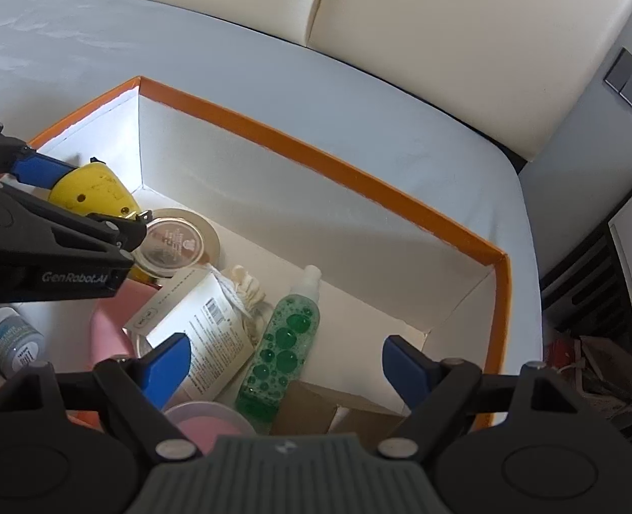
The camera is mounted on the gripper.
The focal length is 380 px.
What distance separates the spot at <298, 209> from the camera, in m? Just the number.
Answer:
0.265
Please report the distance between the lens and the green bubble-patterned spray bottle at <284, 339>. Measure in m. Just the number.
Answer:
0.221
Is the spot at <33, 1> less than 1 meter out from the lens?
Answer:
yes
